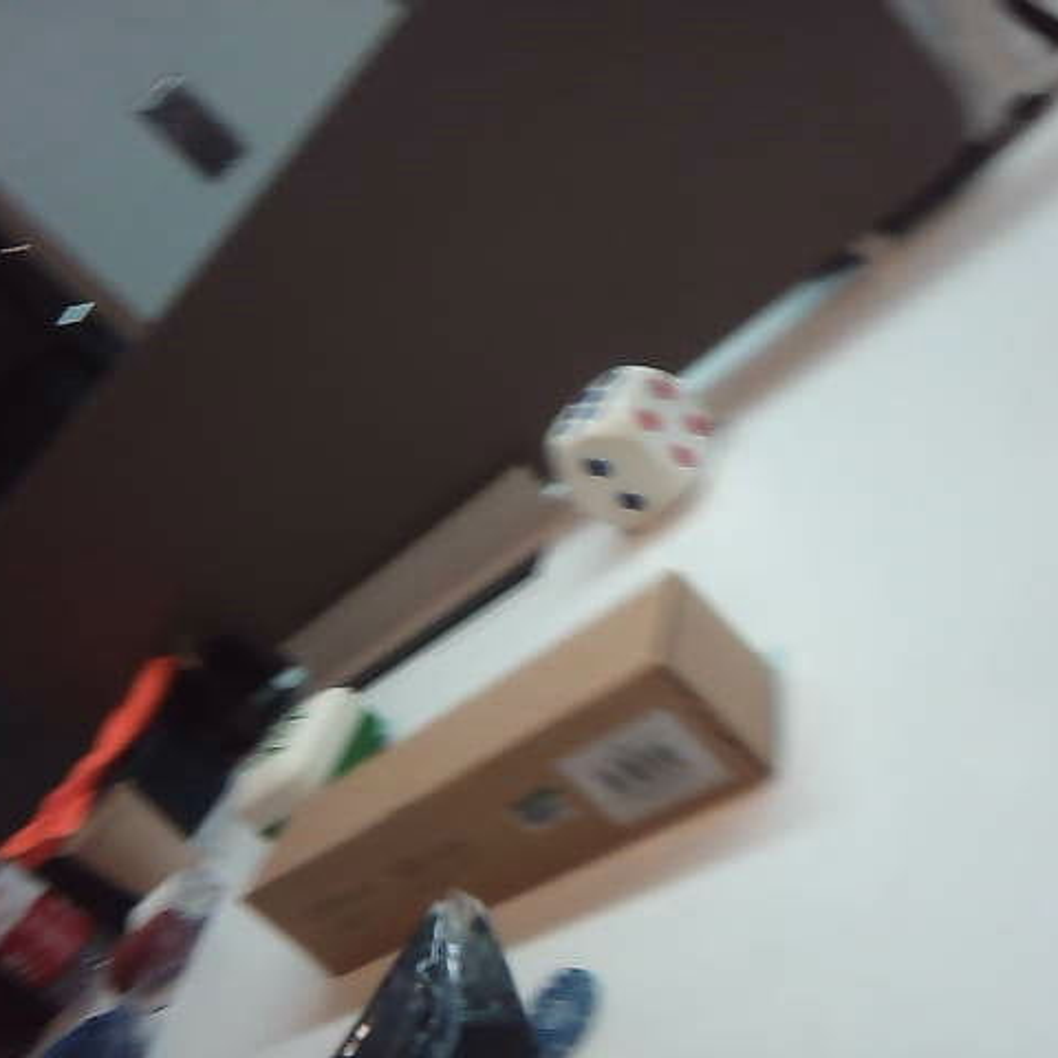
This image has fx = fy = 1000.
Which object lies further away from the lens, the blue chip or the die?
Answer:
The die
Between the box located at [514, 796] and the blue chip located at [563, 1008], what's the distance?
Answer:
8.5 centimeters
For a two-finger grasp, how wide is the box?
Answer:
9.0 centimeters
